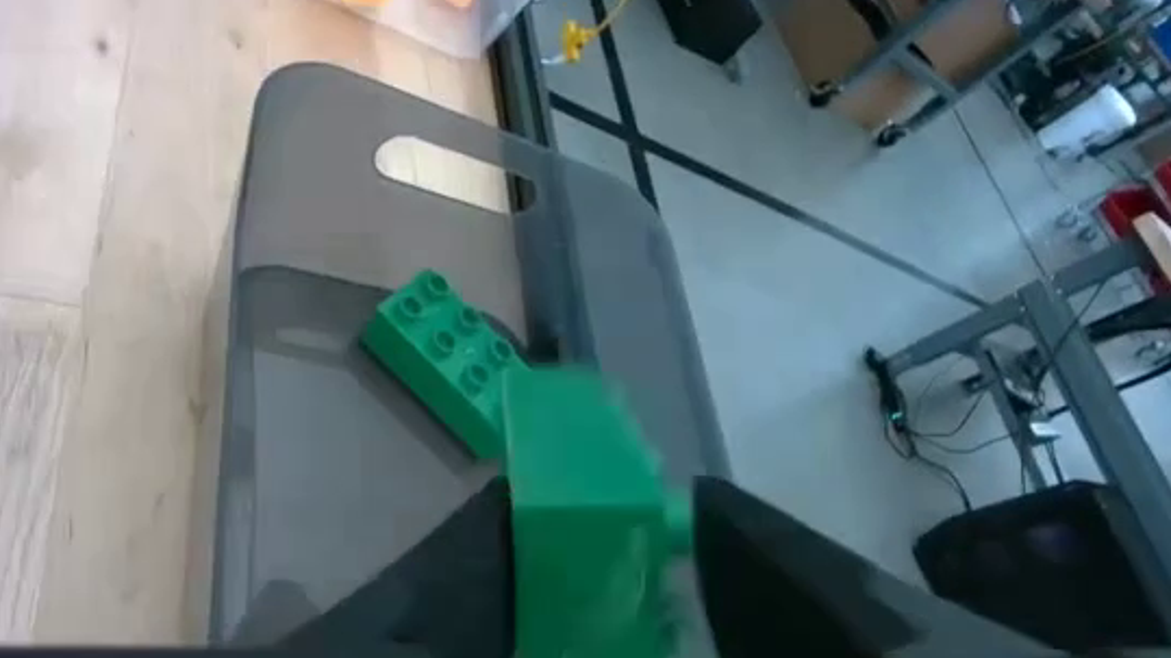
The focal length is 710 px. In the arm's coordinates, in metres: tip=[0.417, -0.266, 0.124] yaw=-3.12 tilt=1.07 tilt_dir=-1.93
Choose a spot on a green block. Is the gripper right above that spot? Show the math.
Green block: pixel (585, 557)
Where the gripper would land: (600, 504)
Error right in the picture ~ -0.011 m
Error up in the picture ~ -0.014 m
Picture right, in the arm's axes = (cos(yaw), sin(yaw)) = (cos(-3.12), sin(-3.12)) = (-1.000, -0.022)
Picture up, in the arm's axes = (-sin(yaw), cos(yaw)) = (0.022, -1.000)
Move = error right * picture right + error up * picture up = -0.011 * (-1.000, -0.022) + (-0.014) * (0.022, -1.000) = (0.011, 0.014) m
Target = tip + move = (0.417, -0.266) + (0.011, 0.014) = (0.428, -0.252) m
Distance to move = sqrt(0.011**2 + 0.014**2) = 0.018 m
Lined up (within 0.02 m)? 0.018 < 0.02, so yes
